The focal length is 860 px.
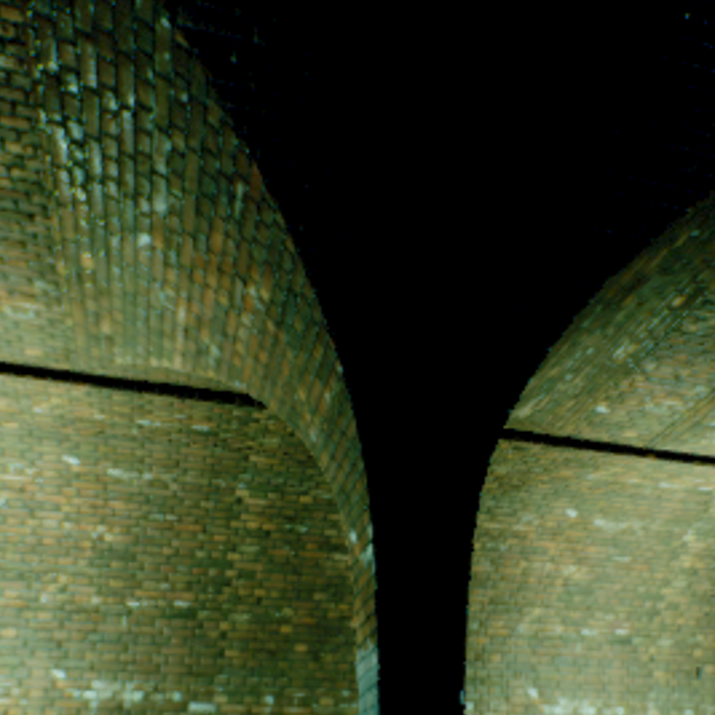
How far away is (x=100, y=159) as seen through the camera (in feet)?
16.3

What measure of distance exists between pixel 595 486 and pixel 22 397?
17.4ft

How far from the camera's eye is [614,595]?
30.8ft

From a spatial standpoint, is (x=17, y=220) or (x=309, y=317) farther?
(x=17, y=220)

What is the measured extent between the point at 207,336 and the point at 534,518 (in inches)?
182

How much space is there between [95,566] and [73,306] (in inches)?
129

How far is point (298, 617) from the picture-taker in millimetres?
8740

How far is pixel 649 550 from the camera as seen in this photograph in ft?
30.5

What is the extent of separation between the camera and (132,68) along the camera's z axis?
4.38 meters

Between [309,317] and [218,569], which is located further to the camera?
[218,569]

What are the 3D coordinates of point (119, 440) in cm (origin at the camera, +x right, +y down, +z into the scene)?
(-212, 81, 789)

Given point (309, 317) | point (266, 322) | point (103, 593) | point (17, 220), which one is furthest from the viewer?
point (103, 593)

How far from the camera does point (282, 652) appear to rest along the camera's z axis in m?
8.64

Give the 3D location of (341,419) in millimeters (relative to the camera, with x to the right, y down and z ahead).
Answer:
(-77, 363, 4682)

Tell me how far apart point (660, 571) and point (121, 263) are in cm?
691

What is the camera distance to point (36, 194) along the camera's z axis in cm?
532

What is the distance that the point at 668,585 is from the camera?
949 cm

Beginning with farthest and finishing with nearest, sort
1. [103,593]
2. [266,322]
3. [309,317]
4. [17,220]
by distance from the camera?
[103,593], [17,220], [266,322], [309,317]

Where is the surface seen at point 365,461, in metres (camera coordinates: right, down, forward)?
(0.05, 0.56, 4.42)

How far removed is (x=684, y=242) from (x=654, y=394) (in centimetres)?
226

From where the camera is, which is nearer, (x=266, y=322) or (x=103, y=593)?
(x=266, y=322)

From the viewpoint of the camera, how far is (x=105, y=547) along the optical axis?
8381mm

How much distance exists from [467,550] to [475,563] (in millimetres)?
4887
